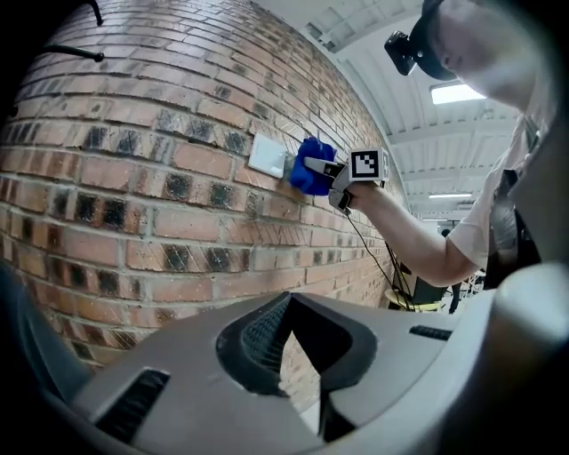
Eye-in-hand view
What is the direct line distance between point [220, 131] and point [312, 222]? Measure in millimeters. Leave out the unit. 336
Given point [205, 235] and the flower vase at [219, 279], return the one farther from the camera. can't see any flower vase
Depth estimate for point [385, 303], please. Measure in millimeters. Leave out the unit. 1402
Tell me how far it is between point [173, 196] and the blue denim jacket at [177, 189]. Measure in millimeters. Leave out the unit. not in the image
Where in the image do you see a panel, and how far from the camera (in millimeters)? [268, 155], 294 millimeters
